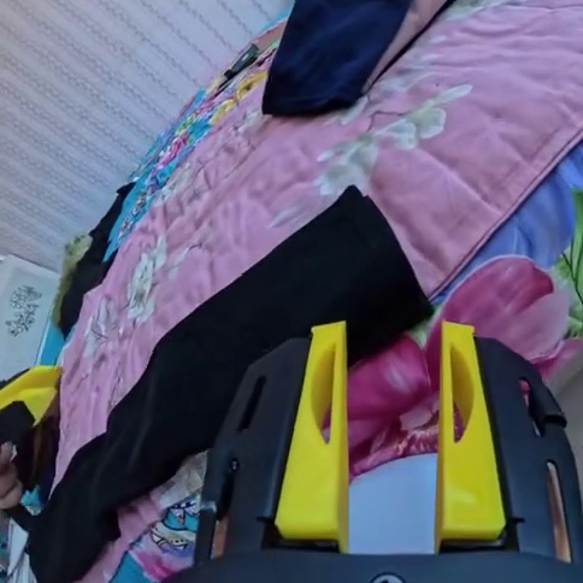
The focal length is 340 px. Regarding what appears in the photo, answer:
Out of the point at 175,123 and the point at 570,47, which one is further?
the point at 175,123

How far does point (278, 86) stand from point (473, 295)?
0.480 metres

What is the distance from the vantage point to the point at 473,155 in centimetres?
21.2

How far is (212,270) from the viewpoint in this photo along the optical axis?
0.414m

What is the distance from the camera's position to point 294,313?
250mm

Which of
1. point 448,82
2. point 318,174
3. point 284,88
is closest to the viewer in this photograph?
point 448,82

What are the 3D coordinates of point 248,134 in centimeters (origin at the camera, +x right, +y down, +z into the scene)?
(-9.2, -29.3, 61.8)

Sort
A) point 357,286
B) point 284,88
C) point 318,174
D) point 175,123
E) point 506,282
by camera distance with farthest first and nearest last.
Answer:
point 175,123 > point 284,88 > point 318,174 > point 357,286 > point 506,282

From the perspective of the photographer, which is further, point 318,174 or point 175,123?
point 175,123

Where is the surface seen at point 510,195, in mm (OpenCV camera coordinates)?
(138, -67, 185)

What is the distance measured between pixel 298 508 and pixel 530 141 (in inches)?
9.86

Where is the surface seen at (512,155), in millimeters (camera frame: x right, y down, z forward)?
(145, -99, 189)

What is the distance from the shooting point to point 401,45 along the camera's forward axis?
37.6 centimetres

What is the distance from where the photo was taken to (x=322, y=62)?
43.2 cm

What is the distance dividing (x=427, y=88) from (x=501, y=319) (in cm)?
25.2

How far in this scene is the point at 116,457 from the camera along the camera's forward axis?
1.266 feet

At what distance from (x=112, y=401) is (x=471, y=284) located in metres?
0.588

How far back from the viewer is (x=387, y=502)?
193mm

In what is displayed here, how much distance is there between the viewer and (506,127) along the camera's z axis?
19.9cm

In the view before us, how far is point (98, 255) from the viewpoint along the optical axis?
1.344m

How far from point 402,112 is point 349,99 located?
0.322ft

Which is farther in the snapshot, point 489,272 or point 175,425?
point 175,425

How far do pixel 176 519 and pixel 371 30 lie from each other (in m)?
0.636
